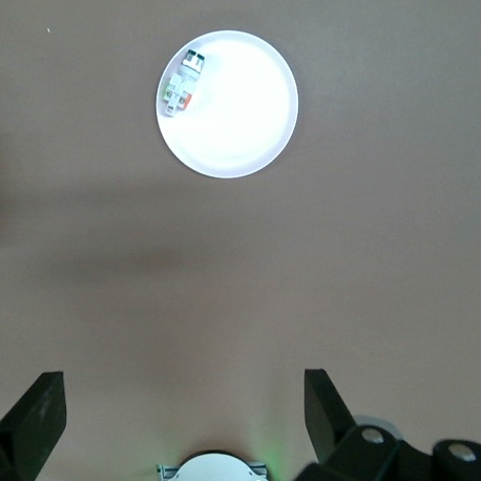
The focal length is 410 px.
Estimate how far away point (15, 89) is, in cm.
54.2
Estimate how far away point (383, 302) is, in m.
0.61
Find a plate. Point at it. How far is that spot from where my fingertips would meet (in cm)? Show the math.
Where the fingertips would meet: pixel (184, 378), depth: about 16.4 cm
Plate: pixel (235, 126), depth: about 54.8 cm
Ahead = object depth - fingertip depth = 54.8 - 16.4 = 38.4 cm
Right of the fingertips: about 4.4 cm
Down from the fingertips: about -20.0 cm
Distance = sqrt(ahead^2 + right^2 + down^2) = sqrt(38.4^2 + 4.4^2 + (-20.0)^2) = 43.5 cm
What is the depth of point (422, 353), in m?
0.63
